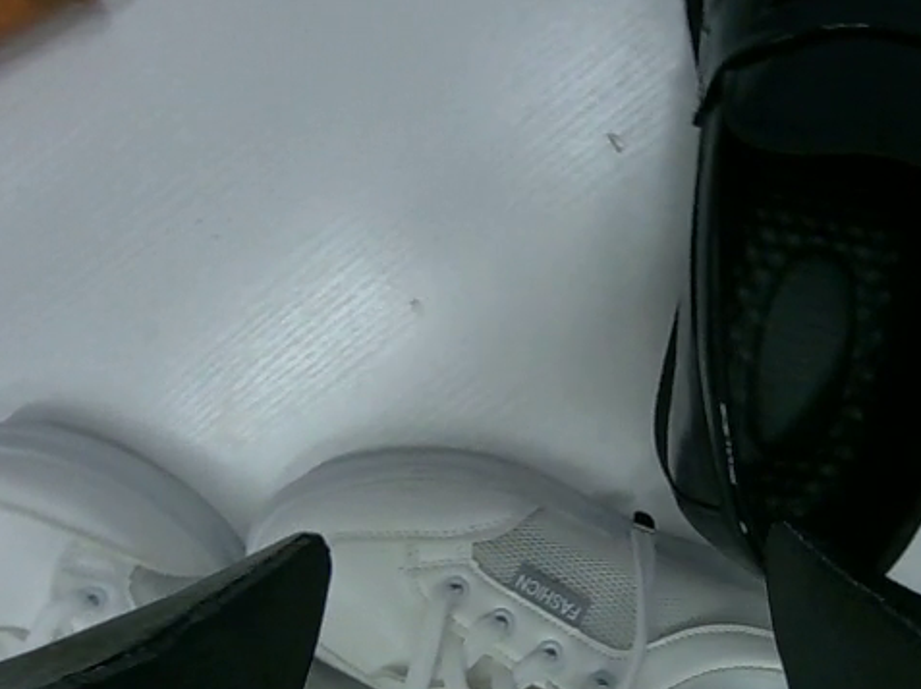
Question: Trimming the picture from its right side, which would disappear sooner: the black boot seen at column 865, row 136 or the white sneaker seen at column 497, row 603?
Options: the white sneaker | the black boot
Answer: the black boot

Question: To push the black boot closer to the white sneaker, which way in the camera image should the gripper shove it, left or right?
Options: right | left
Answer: left

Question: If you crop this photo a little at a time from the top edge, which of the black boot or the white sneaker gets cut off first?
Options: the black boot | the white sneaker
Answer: the black boot

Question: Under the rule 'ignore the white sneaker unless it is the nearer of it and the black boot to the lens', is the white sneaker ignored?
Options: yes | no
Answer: yes

